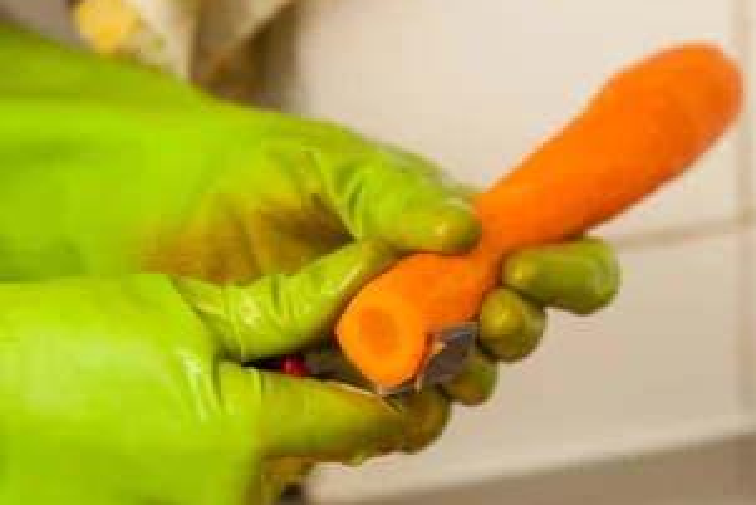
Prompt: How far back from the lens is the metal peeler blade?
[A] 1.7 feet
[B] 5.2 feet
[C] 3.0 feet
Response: B

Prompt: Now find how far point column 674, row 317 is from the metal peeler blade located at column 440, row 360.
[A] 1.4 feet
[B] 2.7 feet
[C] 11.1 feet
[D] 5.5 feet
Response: A

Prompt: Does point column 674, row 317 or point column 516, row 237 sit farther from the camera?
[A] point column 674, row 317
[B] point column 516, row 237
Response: A

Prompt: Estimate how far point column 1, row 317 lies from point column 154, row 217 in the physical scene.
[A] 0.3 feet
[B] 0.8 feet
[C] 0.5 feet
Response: C

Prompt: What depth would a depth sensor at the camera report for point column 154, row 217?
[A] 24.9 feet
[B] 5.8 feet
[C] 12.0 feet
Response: B

